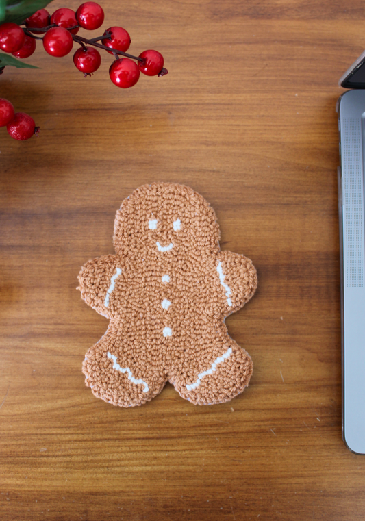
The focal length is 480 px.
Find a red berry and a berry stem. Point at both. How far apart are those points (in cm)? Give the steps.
Red berry: at (124, 72), depth ≈ 24.6 cm
Berry stem: at (81, 40), depth ≈ 24.0 cm
Difference across the image ≈ 2.5 cm
Depth difference = 24.6 − 24.0 = 0.6 cm
Straight-line distance = √(difference across the image² + depth difference²) = √(2.5² + 0.6²) = 2.6 cm
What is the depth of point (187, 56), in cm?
29.2
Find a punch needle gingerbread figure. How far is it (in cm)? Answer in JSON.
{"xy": [166, 302], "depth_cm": 28.0}
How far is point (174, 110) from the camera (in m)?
0.29
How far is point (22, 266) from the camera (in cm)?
28.6
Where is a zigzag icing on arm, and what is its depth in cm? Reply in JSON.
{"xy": [223, 283], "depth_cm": 27.8}
